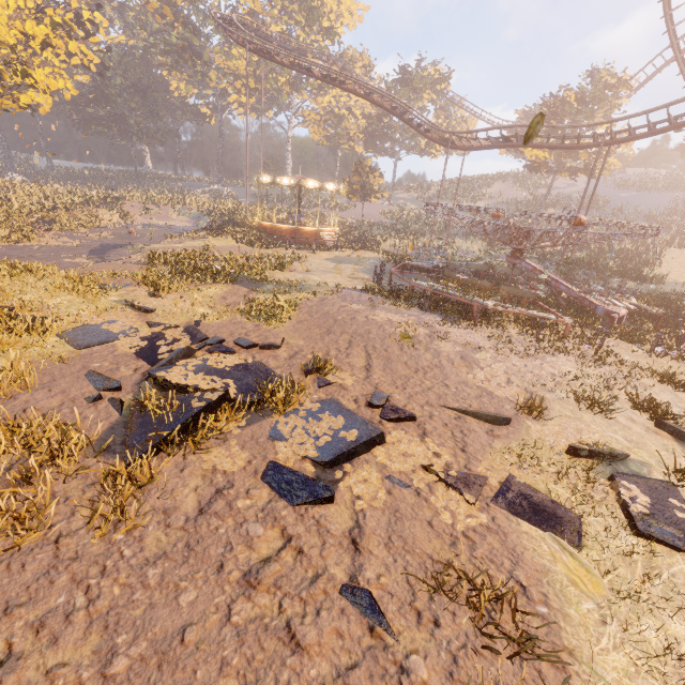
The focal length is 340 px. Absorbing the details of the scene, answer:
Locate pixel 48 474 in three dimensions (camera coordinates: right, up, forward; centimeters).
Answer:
(-376, -169, 439)

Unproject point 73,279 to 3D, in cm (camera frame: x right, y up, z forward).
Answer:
(-939, 219, 1195)

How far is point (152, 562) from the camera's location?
389 centimetres

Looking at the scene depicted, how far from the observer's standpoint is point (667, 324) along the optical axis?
15133mm

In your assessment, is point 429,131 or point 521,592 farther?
point 429,131

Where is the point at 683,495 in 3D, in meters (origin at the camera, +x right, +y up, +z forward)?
(5.80, -2.60, 5.83)

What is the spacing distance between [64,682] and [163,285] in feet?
38.0

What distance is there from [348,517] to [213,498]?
74.6 inches

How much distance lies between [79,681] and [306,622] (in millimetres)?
1962

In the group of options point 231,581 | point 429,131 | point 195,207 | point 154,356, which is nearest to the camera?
point 231,581

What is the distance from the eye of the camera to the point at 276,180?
2812cm

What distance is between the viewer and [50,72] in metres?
20.8

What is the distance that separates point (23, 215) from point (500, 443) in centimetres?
3236

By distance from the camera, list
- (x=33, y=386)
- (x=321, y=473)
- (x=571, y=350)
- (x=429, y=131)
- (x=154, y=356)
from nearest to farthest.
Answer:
(x=321, y=473) < (x=33, y=386) < (x=154, y=356) < (x=571, y=350) < (x=429, y=131)

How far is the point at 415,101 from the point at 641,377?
188 feet

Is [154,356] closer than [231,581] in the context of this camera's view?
No

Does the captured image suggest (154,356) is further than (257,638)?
Yes

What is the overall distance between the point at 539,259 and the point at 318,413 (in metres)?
29.8

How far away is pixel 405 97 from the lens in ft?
177

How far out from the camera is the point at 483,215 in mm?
49219

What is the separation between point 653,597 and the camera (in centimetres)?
412

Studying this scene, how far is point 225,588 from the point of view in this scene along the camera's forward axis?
12.2ft

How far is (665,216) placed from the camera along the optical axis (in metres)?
43.2
